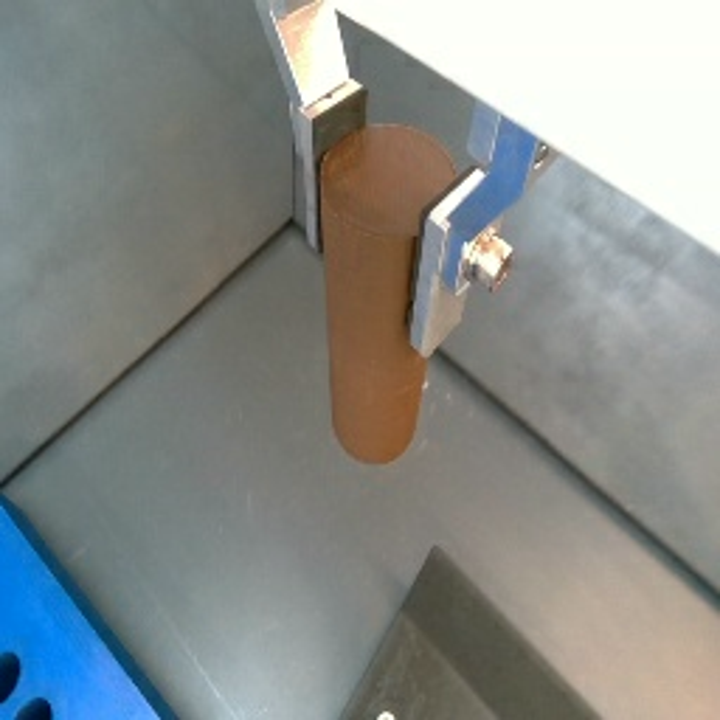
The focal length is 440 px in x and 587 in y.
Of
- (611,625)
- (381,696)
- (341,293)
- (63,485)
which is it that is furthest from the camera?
(63,485)

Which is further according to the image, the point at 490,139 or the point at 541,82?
the point at 490,139

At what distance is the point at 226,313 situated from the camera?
392mm

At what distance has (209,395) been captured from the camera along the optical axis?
0.354 meters

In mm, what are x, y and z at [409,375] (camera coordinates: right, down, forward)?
(21, 3, 164)

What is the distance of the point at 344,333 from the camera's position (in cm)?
15.2

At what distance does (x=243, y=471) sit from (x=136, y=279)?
14.7 centimetres

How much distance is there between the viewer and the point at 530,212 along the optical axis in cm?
34.0

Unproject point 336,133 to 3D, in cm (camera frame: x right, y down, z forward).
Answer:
(-0.5, -5.5, 14.0)

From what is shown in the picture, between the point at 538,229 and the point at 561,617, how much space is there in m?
0.211

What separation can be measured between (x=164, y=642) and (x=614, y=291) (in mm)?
355

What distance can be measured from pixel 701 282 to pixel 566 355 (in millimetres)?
90

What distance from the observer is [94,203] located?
1.084 feet

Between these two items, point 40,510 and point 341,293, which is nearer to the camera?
point 341,293

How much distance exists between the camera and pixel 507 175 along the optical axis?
10.1 centimetres

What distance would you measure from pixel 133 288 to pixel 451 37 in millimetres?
337

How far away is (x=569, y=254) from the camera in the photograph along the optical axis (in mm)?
329

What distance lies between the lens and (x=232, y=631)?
0.279 meters

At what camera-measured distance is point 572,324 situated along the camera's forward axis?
331mm

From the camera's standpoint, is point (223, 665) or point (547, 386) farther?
point (547, 386)

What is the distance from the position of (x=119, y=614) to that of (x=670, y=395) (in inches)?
15.26

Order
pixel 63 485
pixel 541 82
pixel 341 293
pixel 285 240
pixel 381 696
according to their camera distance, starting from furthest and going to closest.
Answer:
pixel 285 240 > pixel 63 485 > pixel 381 696 > pixel 341 293 > pixel 541 82

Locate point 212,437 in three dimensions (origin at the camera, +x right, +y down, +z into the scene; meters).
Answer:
(-0.107, 0.043, 0.338)
